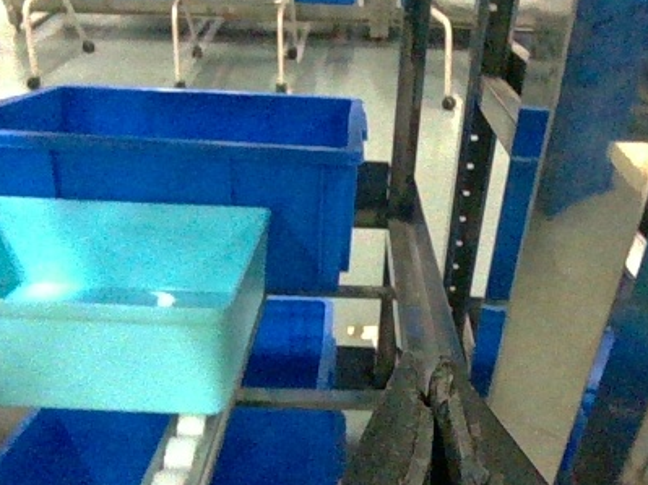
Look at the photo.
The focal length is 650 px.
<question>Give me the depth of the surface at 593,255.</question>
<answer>Its depth is about 22.3 cm.</answer>
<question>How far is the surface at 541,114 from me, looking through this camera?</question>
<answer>It's about 20.9 cm away.</answer>
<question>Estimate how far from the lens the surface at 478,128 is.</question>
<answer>It's about 92.1 cm away.</answer>
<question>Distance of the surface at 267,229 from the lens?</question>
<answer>Roughly 67.8 cm.</answer>
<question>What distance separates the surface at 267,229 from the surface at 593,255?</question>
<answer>Somewhere around 48.0 cm.</answer>
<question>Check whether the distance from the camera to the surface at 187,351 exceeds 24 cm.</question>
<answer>yes</answer>
